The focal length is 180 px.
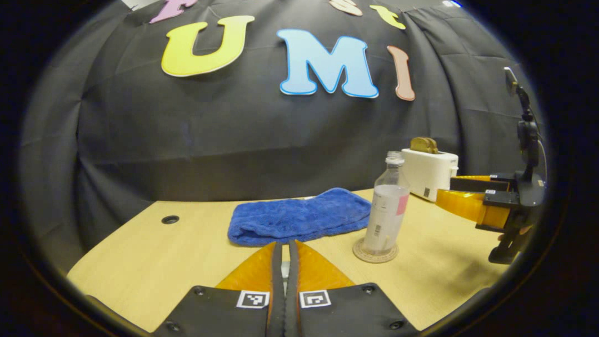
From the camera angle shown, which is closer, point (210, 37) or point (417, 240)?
point (417, 240)

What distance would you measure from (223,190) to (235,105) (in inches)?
12.72

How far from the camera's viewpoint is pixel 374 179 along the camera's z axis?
68.6cm

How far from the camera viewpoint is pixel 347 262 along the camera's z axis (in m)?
0.282

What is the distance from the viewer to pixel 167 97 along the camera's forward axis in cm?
42.1

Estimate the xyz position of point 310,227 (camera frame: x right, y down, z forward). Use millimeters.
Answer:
(28, 149, 379)

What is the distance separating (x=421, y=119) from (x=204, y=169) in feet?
3.179

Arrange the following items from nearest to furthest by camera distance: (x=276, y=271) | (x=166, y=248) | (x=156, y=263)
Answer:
(x=276, y=271) < (x=156, y=263) < (x=166, y=248)

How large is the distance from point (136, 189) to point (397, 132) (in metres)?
1.099

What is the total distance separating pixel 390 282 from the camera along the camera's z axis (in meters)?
0.207

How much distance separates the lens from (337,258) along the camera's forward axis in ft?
0.967

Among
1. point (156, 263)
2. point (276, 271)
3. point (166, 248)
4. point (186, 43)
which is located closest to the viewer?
point (276, 271)

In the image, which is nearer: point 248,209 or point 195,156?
point 248,209

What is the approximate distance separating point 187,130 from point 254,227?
407 millimetres

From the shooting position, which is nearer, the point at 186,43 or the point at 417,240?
the point at 417,240

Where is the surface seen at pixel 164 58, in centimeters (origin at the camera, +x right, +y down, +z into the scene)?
(-46.1, -44.0, 36.7)

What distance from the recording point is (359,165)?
657 millimetres

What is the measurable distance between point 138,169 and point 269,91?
1.894 ft

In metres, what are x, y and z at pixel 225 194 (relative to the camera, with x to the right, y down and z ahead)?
(-0.252, 0.102, 0.564)

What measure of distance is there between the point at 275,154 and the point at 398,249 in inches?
18.52

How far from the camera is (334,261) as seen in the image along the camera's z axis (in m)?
0.287

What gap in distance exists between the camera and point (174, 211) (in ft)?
1.501

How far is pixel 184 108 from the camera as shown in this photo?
0.457 m
